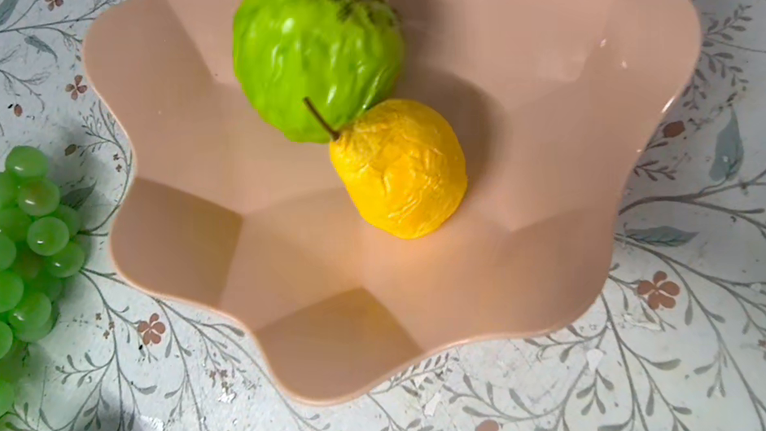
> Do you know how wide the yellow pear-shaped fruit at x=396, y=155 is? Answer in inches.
roughly 1.9 in
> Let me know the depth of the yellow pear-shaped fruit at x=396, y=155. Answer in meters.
roughly 0.217 m
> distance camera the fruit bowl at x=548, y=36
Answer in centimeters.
roughly 24.9 cm
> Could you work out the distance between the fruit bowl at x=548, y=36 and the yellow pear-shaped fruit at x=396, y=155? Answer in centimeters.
roughly 9.0 cm
